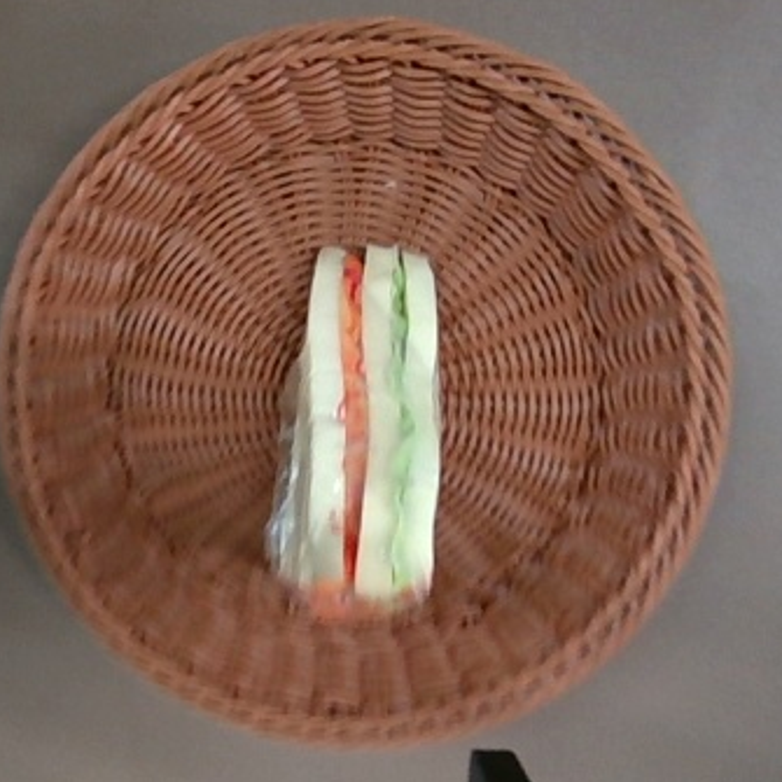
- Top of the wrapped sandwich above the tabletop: 12.2 centimeters.
